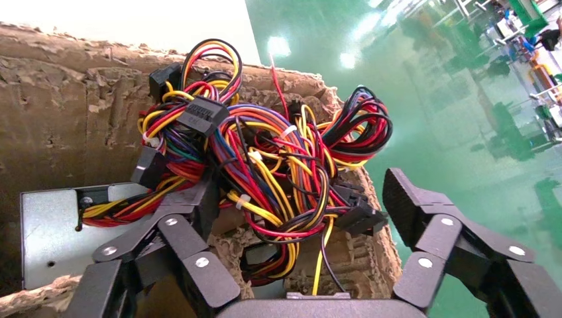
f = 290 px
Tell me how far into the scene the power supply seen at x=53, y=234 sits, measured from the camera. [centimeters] Approx. 19.4 centimeters
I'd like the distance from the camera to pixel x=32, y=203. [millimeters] Approx. 196 millimeters
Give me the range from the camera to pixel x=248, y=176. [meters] Approx. 0.141 meters
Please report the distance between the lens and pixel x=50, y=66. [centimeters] Approx. 13.2 centimeters
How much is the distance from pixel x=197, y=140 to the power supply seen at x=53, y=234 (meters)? Approx. 0.138 meters
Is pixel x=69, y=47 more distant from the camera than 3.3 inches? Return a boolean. True
